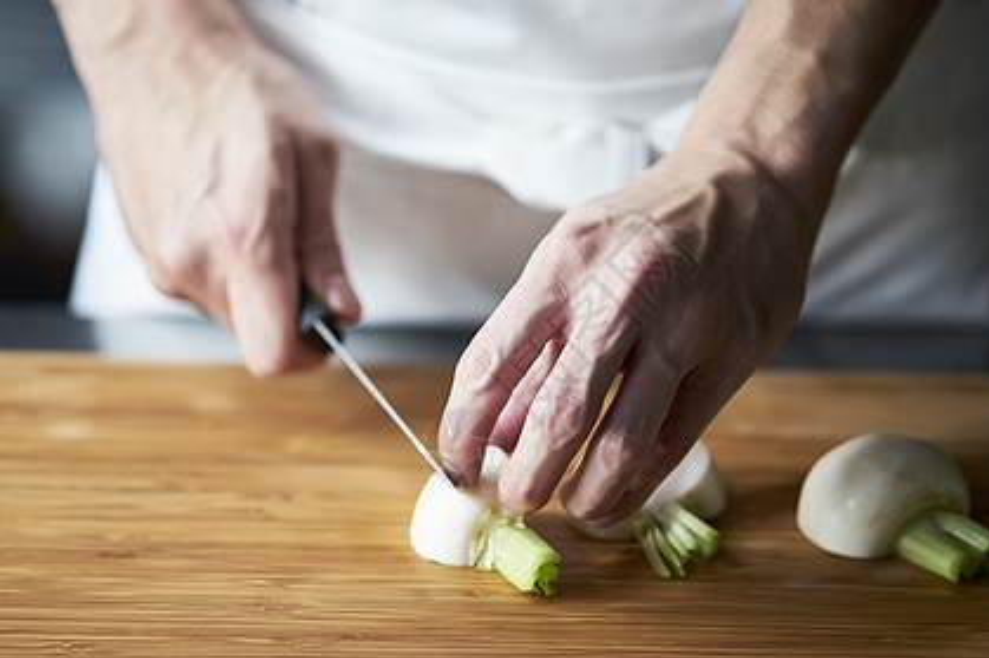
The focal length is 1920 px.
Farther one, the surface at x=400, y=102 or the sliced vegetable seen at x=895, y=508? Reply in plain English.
Given the surface at x=400, y=102 and the sliced vegetable seen at x=895, y=508, the farther one from the lens is the surface at x=400, y=102.
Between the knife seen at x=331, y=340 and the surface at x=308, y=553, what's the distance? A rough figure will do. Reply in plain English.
A string stretched from the knife seen at x=331, y=340 to the surface at x=308, y=553 would measure 9 cm.
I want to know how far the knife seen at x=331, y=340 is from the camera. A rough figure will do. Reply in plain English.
From where the picture was taken, the knife seen at x=331, y=340 is about 69 cm away.
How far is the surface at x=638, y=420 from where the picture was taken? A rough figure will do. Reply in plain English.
The distance between the lens and the surface at x=638, y=420 is 59 cm.
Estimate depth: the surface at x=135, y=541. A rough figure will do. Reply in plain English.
The range from the camera to the surface at x=135, y=541 is 65 cm.
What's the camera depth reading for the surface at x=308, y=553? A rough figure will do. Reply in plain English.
The surface at x=308, y=553 sits 65 cm from the camera.
